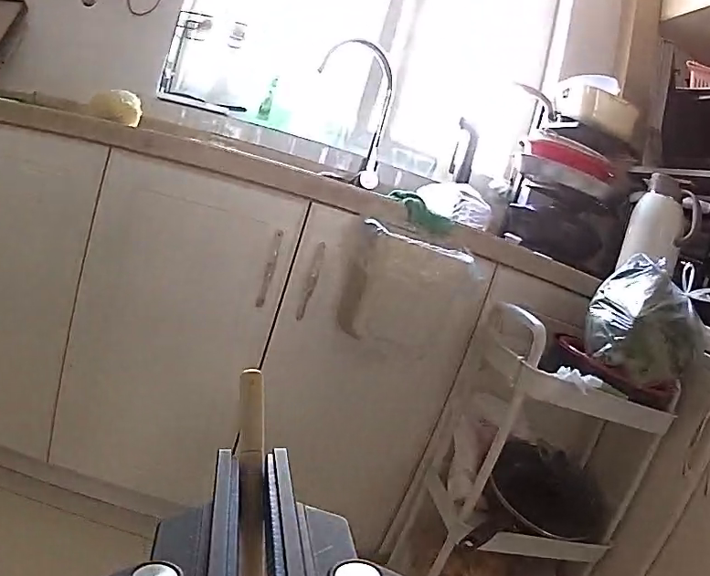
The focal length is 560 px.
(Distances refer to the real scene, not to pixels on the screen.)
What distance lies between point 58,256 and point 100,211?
12.2 cm

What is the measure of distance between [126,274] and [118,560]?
0.59 metres

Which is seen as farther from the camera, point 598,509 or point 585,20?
point 585,20

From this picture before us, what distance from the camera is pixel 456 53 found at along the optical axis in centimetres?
167.0

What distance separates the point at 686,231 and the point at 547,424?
0.58 meters

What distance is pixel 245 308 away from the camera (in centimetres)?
102.9

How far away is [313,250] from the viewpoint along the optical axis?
102.8 cm

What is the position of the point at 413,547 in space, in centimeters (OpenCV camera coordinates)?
(13.6, 51.8, 105.2)

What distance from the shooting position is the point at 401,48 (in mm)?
1638

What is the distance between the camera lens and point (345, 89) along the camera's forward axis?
5.333ft

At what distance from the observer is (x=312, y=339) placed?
106.0 centimetres

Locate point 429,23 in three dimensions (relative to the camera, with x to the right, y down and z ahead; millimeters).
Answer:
(268, -835, 1642)

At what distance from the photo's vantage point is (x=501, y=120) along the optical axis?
5.643ft

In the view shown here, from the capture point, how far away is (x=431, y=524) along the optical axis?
1041 mm

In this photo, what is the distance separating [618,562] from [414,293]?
73.7cm

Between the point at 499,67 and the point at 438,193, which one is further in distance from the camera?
the point at 499,67

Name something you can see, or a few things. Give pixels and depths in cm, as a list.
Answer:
- white trolley [602, 400]: 89.0 cm

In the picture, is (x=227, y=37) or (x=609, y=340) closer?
(x=609, y=340)
